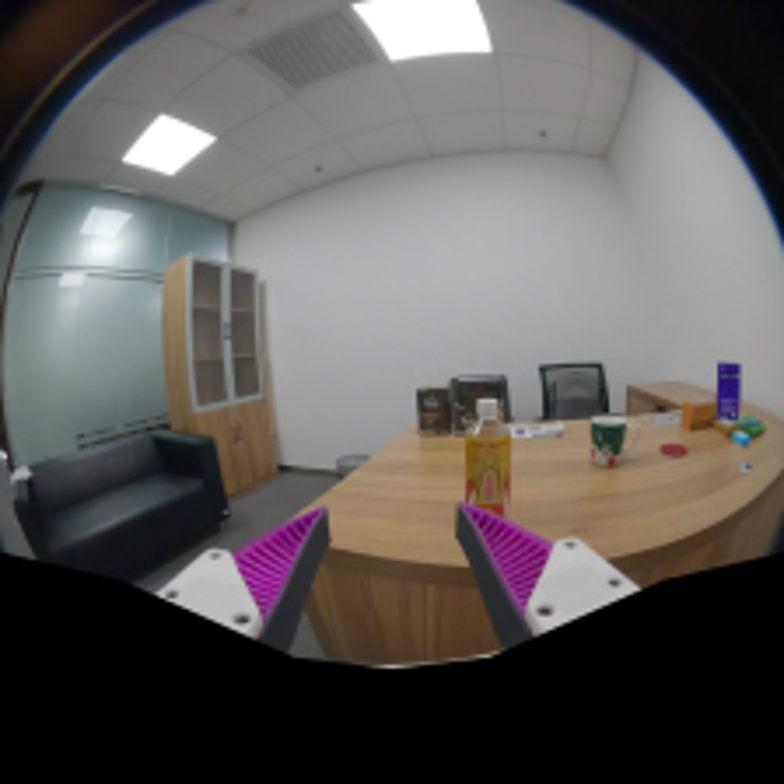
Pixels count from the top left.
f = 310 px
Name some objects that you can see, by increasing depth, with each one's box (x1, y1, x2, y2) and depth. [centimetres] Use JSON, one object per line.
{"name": "yellow drink bottle", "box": [466, 399, 511, 518], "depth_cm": 38.5}
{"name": "green mug", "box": [592, 416, 640, 469], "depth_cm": 50.4}
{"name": "black office chair", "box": [448, 374, 511, 434], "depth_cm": 89.4}
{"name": "black box", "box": [416, 388, 452, 434], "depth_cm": 93.2}
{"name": "black office chair", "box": [539, 364, 609, 420], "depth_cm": 143.1}
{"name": "wooden cabinet", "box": [161, 256, 276, 497], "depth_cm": 187.7}
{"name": "trash bin", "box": [336, 455, 368, 480], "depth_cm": 205.6}

